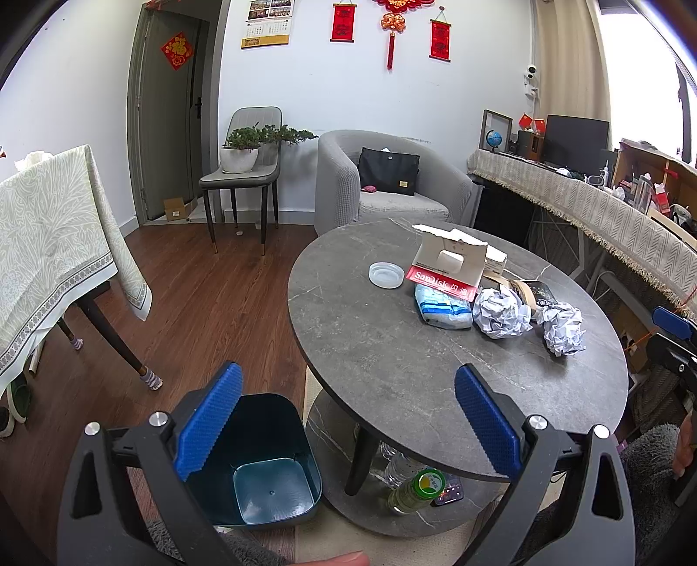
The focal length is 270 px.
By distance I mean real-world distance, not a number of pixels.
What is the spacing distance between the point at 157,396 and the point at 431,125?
1.98 m

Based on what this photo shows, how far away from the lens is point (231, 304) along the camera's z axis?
3.439 feet

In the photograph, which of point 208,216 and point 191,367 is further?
point 208,216

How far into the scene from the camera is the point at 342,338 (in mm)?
223

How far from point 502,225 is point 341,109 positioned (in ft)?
4.19

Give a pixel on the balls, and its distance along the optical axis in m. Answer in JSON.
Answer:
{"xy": [501, 311], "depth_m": 0.216}

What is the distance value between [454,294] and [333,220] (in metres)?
0.92

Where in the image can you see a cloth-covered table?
(47, 244)

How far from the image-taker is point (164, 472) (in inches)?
1.74

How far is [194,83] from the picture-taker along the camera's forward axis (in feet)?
5.56

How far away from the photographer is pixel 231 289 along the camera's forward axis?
3.744 ft

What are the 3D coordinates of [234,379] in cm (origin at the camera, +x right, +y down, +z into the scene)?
(-4.8, 3.9, 10.3)

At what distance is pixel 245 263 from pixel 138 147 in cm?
155.6

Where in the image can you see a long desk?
[588,218]

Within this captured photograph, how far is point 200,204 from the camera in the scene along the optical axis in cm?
218.7

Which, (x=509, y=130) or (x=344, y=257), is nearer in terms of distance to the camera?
(x=344, y=257)

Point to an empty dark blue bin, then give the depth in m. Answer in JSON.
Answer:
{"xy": [261, 470], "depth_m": 0.516}

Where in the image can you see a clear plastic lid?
[386, 274]

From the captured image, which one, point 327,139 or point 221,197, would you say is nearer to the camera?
point 327,139

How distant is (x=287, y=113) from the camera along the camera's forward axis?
139.4cm

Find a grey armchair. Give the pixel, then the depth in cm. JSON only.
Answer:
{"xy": [402, 207], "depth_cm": 113.3}

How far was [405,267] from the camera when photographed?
0.34 metres

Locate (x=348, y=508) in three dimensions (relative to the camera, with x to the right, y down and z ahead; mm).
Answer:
(4, 412, 376)
